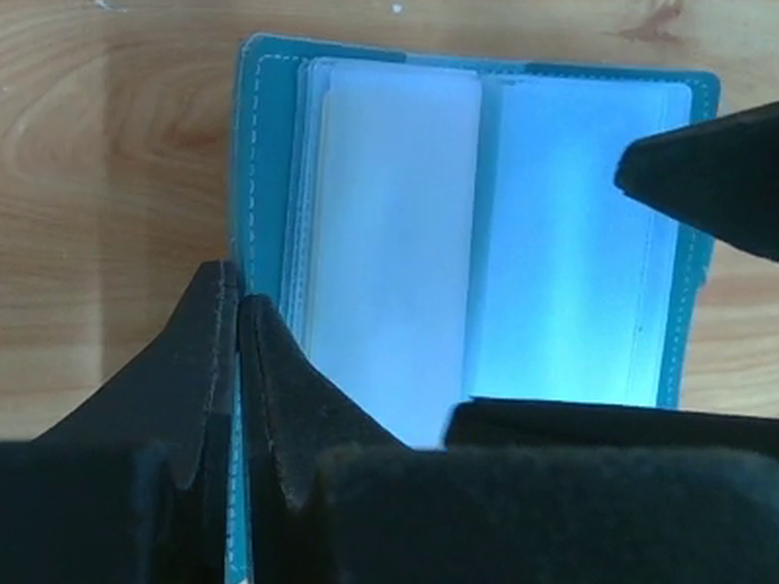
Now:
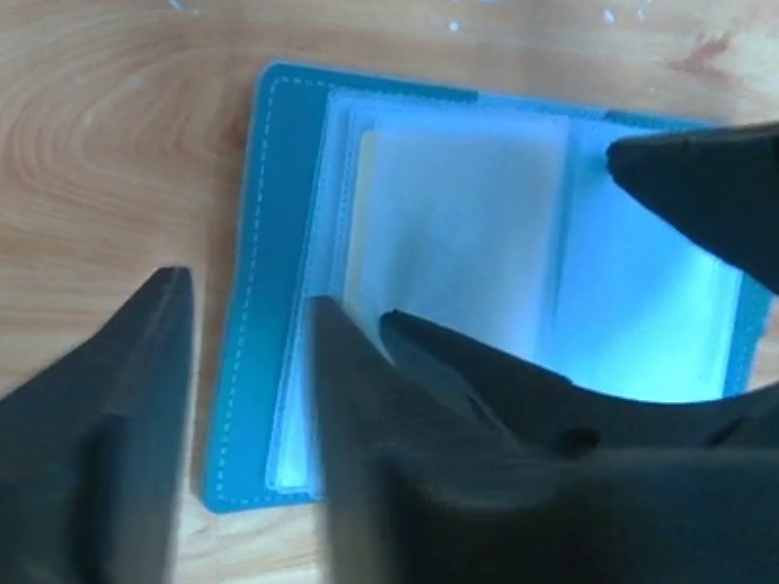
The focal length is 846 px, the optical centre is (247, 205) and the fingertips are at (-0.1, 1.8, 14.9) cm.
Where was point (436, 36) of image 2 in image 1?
[379, 19]
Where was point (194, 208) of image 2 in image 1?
[133, 211]
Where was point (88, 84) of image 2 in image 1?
[17, 93]
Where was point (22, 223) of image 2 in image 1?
out of view
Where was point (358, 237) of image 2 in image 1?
[317, 223]
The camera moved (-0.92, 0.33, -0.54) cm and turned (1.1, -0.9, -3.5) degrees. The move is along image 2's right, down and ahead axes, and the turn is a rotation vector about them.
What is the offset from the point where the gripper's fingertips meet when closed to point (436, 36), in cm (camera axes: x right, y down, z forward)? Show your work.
Same point in image 1: (379, 19)
Lens distortion: small
Corrected for the turn = (379, 19) rotated by (-1.1, 0.9, 3.5) degrees = (403, 44)
Disparity in x = 403 − 436 = -33 px
Pixels from centre = 403 − 247 = 156 px
Depth = (focal length × move right − pixels from centre × move ahead) ÷ disparity = (846 × (-0.92) − 156 × (-0.54)) ÷ (-33) = (-778.32 − (-84.24)) ÷ (-33) = -694.08 ÷ (-33) = 21.0 cm
Right of the camera = (x − centre x) × depth ÷ focal length = (436 − 247) × 21.0 ÷ 846 = 4.7 cm
Down from the camera = (y − centre y) × depth ÷ focal length = (36 − 205) × 21.0 ÷ 846 = -4.2 cm
From the fingertips = (right, down, depth) − fingertips = (4.7, -4.2, 21.0) − (-0.1, 1.8, 14.9) = (4.8, -6.0, 6.1) cm
Between the fingers? no
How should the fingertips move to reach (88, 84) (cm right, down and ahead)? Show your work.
Same point in image 1: (17, 93)
Lens distortion: small
Corrected for the turn = (17, 93) rotated by (-1.1, 0.9, 3.5) degrees = (38, 97)
Disparity in x = 38 − 88 = -50 px
Pixels from centre = 38 − 247 = -209 px
Depth = (focal length × move right − pixels from centre × move ahead) ÷ disparity = (846 × (-0.92) − (-209) × (-0.54)) ÷ (-50) = (-778.32 − 112.86) ÷ (-50) = -891.18 ÷ (-50) = 17.8 cm
Right of the camera = (x − centre x) × depth ÷ focal length = (88 − 247) × 17.8 ÷ 846 = -3.3 cm
Down from the camera = (y − centre y) × depth ÷ focal length = (84 − 205) × 17.8 ÷ 846 = -2.5 cm
From the fingertips = (right, down, depth) − fingertips = (-3.3, -2.5, 17.8) − (-0.1, 1.8, 14.9) = (-3.2, -4.3, 2.9) cm
Between the fingers? no
